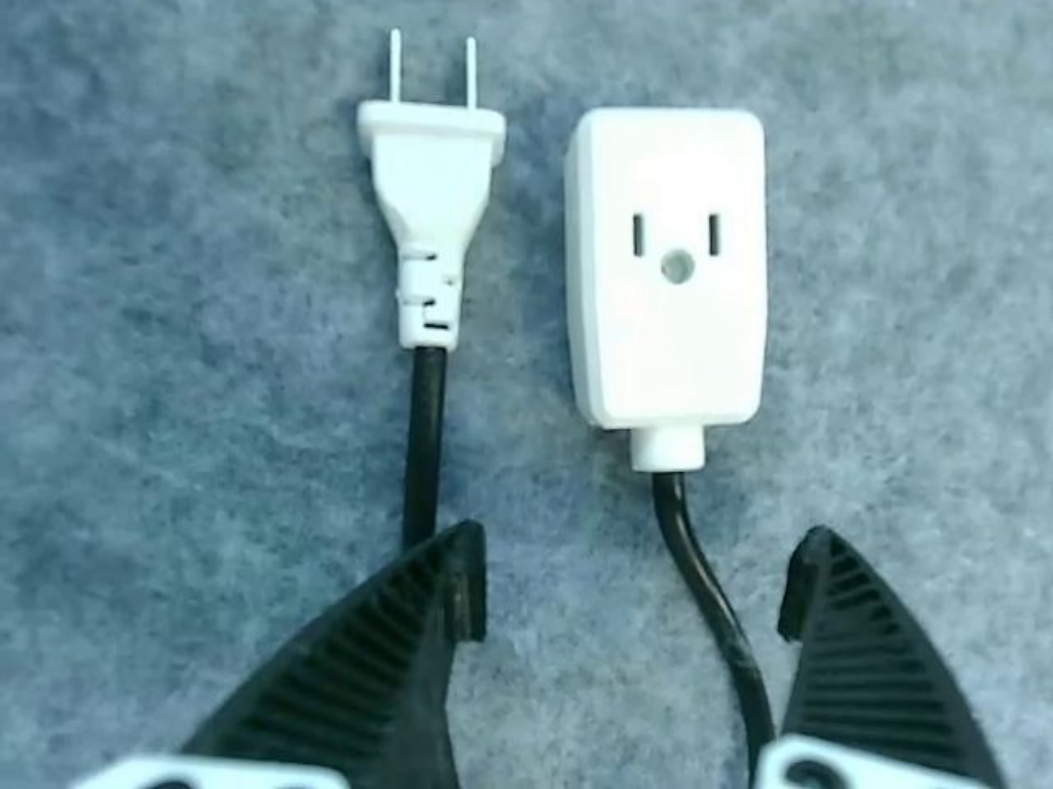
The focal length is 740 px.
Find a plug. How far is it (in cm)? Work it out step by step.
Location: (667, 247)
Endpoints: (663, 109), (670, 471)
Size in pixels = √((670 - 663)² + (471 - 109)²) = 362 px
Actual size ≈ 5.5 cm
Distance = focal length × actual size / size in pixels = 740 × 5.5 / 362 = 11.2 cm
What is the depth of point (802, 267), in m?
0.134
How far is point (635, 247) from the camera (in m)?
0.113
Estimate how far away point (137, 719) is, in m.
0.118
